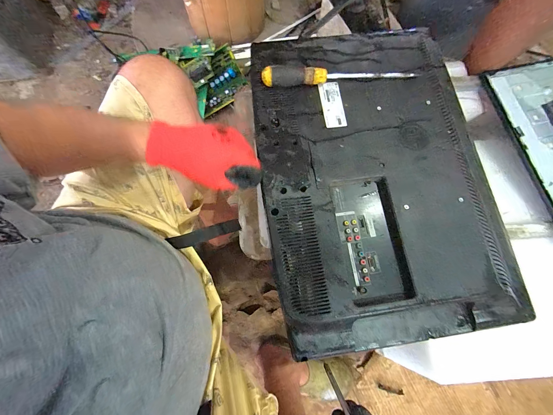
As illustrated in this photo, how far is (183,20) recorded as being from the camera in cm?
96.1

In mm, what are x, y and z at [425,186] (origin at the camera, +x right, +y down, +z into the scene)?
(267, -38, 433)

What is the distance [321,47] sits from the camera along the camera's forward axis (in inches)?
19.59

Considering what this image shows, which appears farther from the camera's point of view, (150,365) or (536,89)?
(536,89)

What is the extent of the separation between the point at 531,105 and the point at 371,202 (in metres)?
0.459

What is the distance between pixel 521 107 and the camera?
21.18 inches

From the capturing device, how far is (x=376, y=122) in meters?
0.460

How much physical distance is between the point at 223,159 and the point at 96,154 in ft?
0.512

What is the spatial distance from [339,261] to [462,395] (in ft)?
1.968

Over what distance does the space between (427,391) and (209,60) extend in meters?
1.198

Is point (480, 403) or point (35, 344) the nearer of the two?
point (35, 344)

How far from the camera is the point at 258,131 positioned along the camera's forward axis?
43.4 centimetres

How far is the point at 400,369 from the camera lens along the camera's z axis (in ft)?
2.234

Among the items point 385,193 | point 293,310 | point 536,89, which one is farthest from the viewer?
point 536,89

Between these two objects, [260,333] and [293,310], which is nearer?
[293,310]

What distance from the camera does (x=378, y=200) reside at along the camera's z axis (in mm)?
436

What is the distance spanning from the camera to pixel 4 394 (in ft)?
0.515

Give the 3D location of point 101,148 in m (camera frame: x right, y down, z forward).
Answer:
(-0.213, -0.072, 0.294)

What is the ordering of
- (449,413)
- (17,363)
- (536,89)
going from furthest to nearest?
(449,413) → (536,89) → (17,363)

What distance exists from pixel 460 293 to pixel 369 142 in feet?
0.960

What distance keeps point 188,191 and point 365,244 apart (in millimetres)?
350

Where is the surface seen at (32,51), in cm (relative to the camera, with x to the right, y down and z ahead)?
(-83.0, -52.9, 81.8)

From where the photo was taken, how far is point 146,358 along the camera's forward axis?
0.783ft
